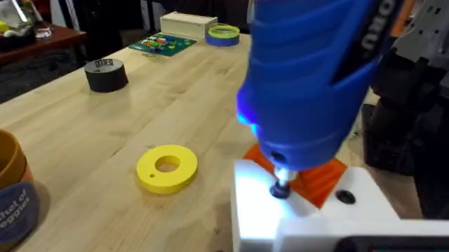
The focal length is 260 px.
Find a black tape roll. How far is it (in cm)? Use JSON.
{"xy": [105, 70], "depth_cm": 58.8}
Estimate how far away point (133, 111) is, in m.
0.53
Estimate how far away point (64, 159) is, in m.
0.41
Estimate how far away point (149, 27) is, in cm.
225.5
